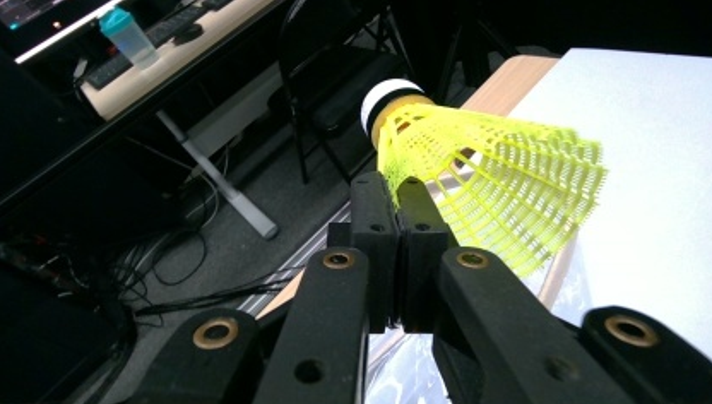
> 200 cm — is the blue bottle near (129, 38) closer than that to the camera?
Yes
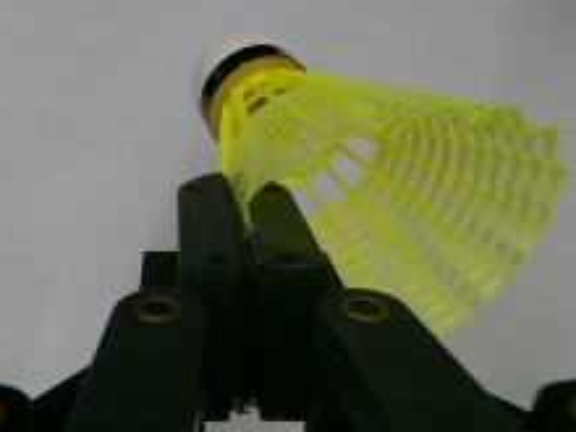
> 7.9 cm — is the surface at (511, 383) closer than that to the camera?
No
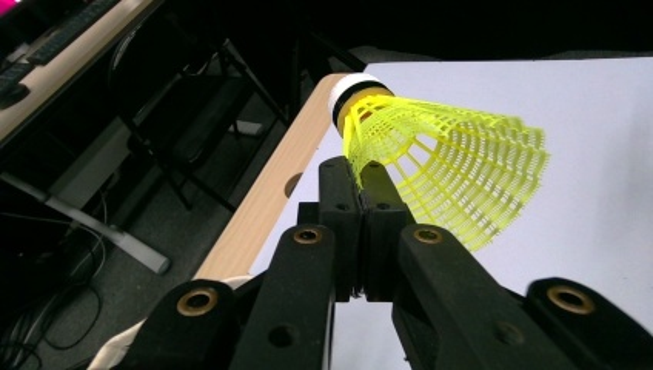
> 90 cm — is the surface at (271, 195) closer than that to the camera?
Yes
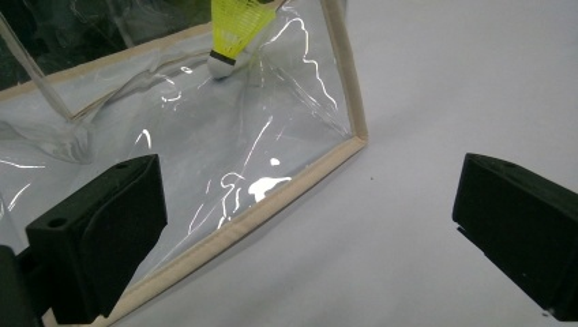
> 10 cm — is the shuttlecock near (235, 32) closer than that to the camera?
No
